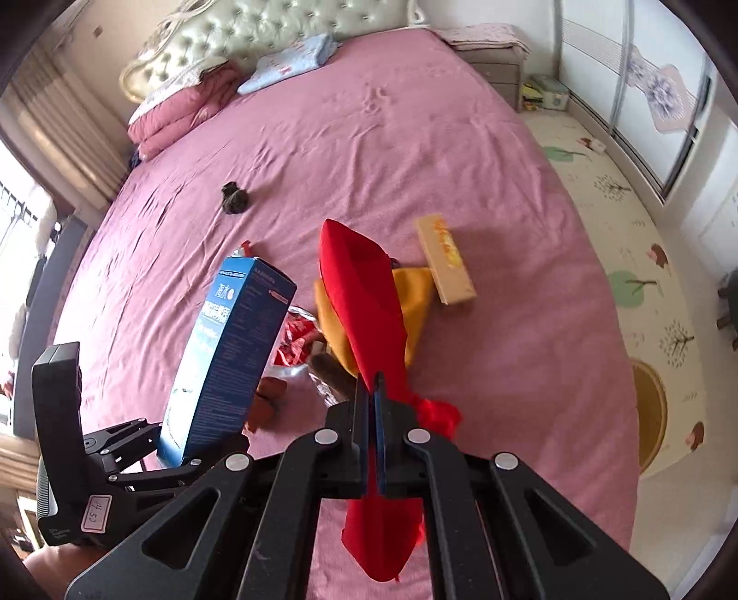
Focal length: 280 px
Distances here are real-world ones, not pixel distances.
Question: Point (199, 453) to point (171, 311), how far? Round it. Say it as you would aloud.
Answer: forty centimetres

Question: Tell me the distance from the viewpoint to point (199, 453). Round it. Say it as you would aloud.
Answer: fifteen centimetres

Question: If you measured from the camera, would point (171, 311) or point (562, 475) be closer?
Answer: point (562, 475)

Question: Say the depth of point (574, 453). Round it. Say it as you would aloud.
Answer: twenty-one centimetres

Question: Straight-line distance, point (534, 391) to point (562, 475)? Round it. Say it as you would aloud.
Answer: ten centimetres

